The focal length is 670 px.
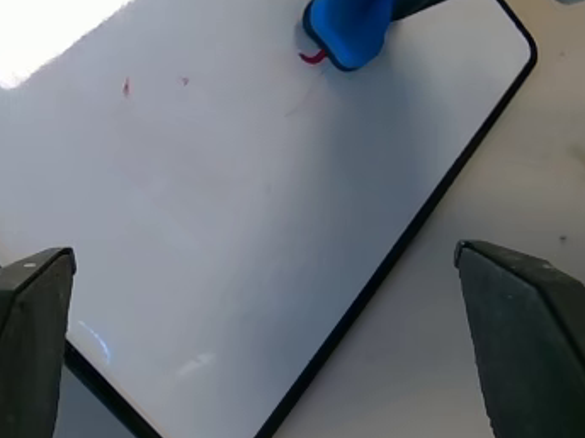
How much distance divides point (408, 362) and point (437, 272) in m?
0.045

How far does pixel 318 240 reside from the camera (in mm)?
255

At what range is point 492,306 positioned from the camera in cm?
10.8

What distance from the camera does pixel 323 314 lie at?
0.808 ft

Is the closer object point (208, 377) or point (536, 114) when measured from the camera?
point (208, 377)

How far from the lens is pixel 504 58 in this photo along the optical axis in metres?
0.352

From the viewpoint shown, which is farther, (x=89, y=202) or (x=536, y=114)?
(x=536, y=114)

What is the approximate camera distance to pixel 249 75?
0.855 feet

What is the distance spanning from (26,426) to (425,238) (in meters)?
0.217

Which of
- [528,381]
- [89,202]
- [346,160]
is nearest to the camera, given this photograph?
[528,381]

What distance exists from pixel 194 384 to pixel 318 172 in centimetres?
9.9

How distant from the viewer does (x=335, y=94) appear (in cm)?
28.3

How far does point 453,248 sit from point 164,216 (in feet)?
0.409

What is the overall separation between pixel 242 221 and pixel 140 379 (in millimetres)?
68

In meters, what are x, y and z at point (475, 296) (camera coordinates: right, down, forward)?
(0.030, 0.013, 0.114)

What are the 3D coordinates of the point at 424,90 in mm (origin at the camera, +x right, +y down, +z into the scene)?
(59, -58, 313)

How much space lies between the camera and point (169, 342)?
0.209 metres

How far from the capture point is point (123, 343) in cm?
20.0

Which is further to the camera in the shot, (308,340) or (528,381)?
(308,340)

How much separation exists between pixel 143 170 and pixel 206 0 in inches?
3.11

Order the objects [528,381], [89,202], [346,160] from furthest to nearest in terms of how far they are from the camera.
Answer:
[346,160]
[89,202]
[528,381]

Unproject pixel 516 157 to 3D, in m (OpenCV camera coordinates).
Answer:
(0.102, -0.028, 0.322)

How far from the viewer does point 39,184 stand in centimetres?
20.1
